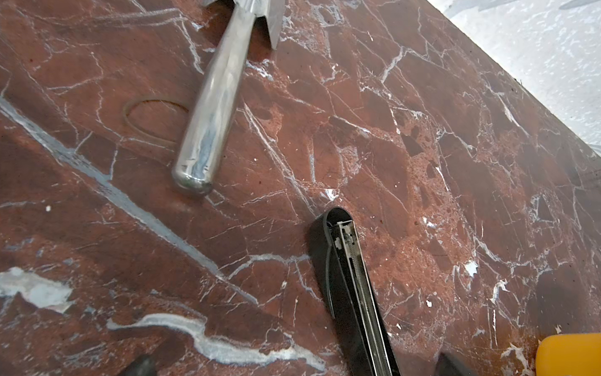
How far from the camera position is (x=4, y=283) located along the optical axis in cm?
12.0

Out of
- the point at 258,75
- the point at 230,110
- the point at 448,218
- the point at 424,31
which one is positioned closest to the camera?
the point at 230,110

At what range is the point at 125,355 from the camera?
13.0 cm

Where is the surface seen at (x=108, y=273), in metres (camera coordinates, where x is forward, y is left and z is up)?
(0.139, 0.098, -0.041)

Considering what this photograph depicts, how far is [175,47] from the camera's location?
8.04 inches

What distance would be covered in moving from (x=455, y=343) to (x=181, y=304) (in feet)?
0.752

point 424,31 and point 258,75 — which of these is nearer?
point 258,75

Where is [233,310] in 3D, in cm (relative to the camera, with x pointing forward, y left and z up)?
(16.2, 4.0, -6.8)

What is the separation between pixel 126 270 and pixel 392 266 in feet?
0.632

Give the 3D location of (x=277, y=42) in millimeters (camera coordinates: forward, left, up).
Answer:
(257, 21, 118)

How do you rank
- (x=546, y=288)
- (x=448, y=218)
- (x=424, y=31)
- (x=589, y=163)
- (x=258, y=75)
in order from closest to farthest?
(x=258, y=75), (x=448, y=218), (x=546, y=288), (x=424, y=31), (x=589, y=163)

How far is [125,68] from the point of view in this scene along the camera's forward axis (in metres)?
0.181

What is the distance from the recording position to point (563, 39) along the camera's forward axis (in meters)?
0.500

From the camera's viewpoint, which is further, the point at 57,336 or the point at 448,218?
the point at 448,218

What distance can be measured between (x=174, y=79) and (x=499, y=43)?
564 millimetres

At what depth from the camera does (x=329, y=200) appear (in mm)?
225

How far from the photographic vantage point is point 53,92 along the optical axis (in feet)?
0.513

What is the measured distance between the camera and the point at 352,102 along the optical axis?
11.00 inches

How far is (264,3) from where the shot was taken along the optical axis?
0.228 meters

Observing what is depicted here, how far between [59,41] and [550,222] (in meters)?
0.569

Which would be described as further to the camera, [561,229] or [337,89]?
[561,229]

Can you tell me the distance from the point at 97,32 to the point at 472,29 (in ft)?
1.817

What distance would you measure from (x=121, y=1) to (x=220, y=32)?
0.066m
